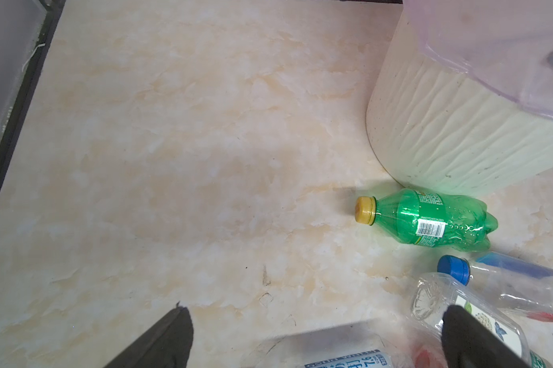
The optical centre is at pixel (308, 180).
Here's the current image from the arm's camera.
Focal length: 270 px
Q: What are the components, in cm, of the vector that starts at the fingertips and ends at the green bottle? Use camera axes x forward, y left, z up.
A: (20.1, -12.3, 0.2)
